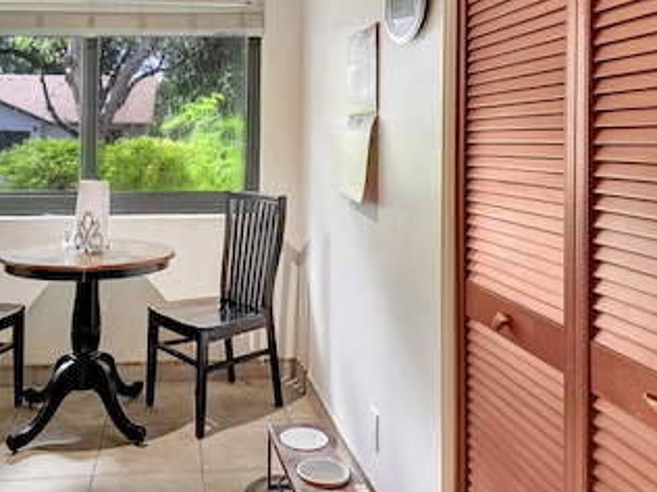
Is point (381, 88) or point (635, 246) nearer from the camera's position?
point (635, 246)

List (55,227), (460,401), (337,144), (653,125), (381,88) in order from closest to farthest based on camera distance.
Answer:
(653,125) < (460,401) < (381,88) < (337,144) < (55,227)

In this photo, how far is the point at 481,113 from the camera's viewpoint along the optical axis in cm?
159

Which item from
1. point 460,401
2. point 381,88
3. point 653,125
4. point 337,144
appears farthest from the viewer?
point 337,144

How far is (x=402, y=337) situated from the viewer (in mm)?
2044

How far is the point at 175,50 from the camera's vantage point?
3608 mm

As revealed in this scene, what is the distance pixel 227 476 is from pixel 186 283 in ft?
4.25

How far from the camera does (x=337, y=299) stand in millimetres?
2860

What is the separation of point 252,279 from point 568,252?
2.15 m

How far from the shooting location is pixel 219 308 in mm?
3170

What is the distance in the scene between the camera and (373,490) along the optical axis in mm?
2280

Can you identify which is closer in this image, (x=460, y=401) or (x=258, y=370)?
(x=460, y=401)

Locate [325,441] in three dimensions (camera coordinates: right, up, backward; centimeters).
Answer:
(-2, -63, -226)

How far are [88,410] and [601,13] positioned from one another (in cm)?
272

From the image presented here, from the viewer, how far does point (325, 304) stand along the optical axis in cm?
309

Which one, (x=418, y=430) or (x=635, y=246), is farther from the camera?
(x=418, y=430)

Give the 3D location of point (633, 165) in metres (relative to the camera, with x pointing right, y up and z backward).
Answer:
(0.43, 0.12, -1.09)

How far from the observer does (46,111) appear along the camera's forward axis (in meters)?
3.45

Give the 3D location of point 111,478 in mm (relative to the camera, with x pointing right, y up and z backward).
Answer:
(-792, -848, -2455)

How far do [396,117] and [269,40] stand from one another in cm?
172

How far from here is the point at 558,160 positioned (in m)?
1.28

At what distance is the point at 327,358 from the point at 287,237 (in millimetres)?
853

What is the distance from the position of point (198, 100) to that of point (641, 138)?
9.51 feet
